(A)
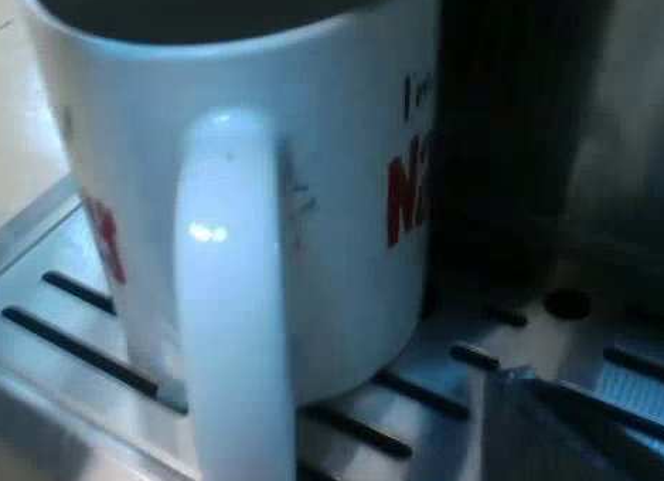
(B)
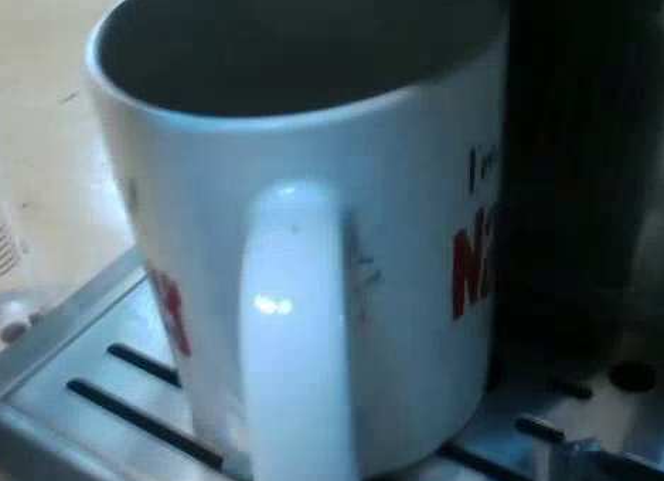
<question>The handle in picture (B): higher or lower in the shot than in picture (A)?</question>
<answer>lower</answer>
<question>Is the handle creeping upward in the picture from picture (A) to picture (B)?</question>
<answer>no</answer>
